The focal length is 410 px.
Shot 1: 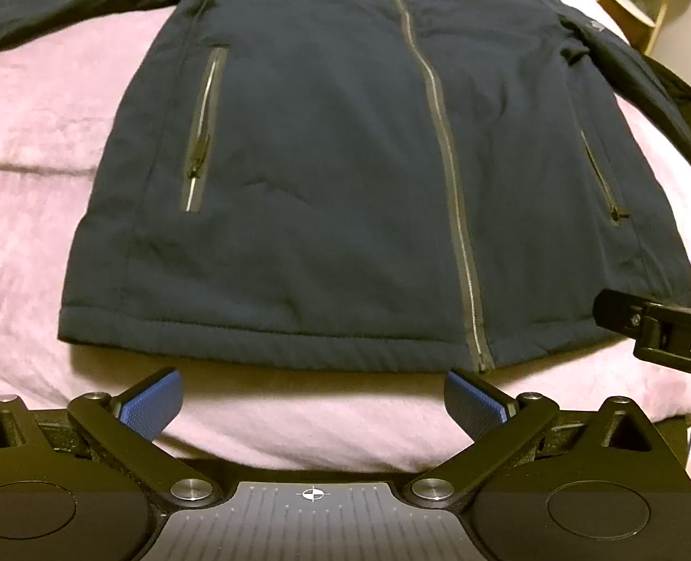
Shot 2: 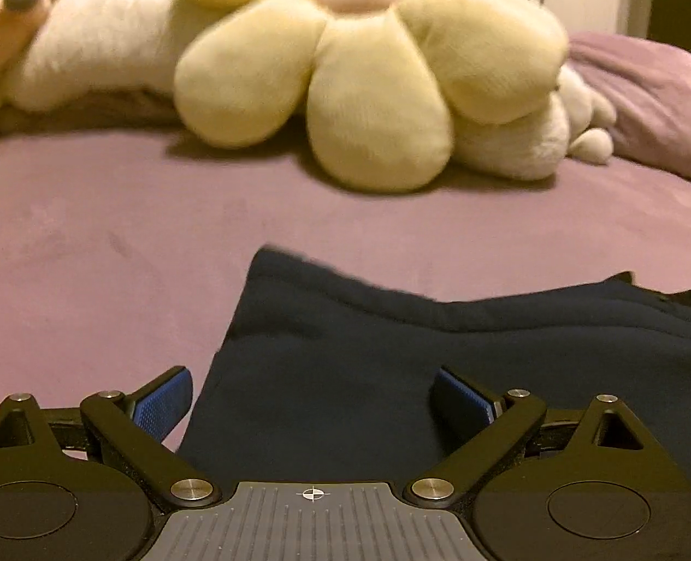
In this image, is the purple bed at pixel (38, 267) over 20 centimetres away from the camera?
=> Yes
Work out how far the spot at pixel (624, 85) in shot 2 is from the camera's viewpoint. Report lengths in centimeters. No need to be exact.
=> Depth: 51 centimetres.
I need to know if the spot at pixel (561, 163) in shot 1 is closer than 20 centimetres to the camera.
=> No
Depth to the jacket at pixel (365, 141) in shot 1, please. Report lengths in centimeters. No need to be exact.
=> About 27 centimetres.
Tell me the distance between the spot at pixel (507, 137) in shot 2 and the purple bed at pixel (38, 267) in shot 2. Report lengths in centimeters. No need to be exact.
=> Looks like 44 centimetres.
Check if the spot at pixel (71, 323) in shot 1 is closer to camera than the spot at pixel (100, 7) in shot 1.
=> Yes
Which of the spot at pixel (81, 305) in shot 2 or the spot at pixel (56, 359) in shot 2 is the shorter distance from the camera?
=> The nearer one is the spot at pixel (56, 359) in shot 2.
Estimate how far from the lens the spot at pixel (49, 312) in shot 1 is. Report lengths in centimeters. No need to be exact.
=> It's roughly 21 centimetres from the lens.
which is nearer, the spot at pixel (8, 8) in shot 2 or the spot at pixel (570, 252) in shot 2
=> Pretty sure it's the spot at pixel (570, 252) in shot 2.
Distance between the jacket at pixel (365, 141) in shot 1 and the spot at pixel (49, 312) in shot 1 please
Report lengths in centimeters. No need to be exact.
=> Around 24 centimetres.
